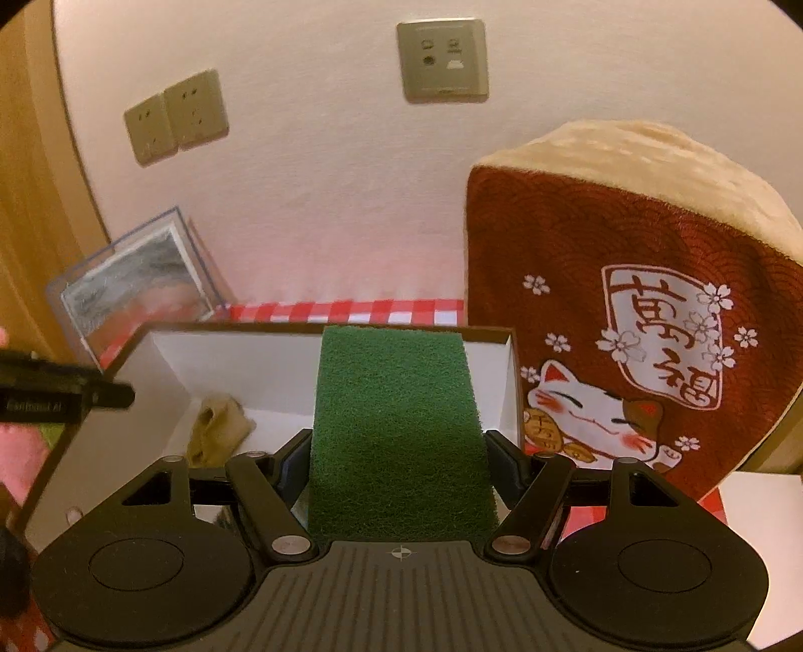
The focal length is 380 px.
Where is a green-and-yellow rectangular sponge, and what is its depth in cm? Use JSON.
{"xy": [400, 442], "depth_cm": 12.2}
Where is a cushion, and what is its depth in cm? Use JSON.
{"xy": [626, 280], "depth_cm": 16.8}
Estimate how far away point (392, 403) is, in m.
0.134
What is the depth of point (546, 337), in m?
0.228
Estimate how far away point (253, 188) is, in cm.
41.1
